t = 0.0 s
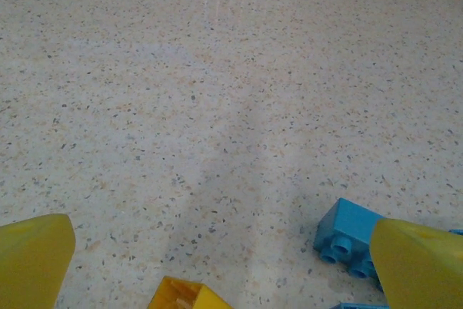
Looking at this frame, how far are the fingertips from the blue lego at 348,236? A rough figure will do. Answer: approx. 9 centimetres
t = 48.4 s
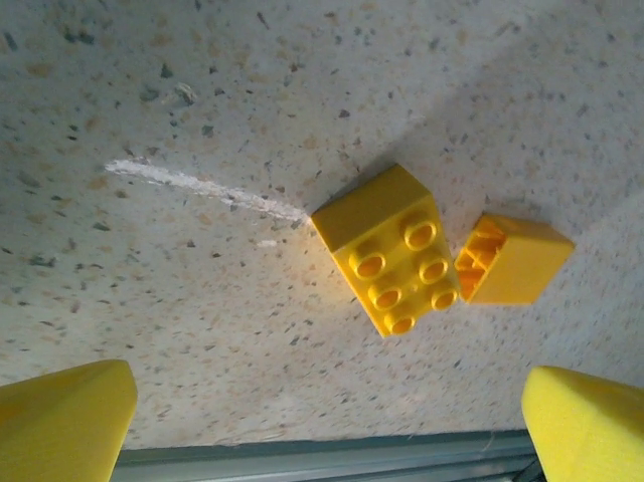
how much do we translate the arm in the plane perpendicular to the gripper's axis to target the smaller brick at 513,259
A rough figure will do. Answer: 7 centimetres right / 0 centimetres up
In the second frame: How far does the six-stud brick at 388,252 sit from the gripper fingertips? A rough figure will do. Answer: approx. 4 centimetres
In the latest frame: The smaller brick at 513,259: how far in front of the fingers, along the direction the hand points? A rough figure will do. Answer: approx. 5 centimetres
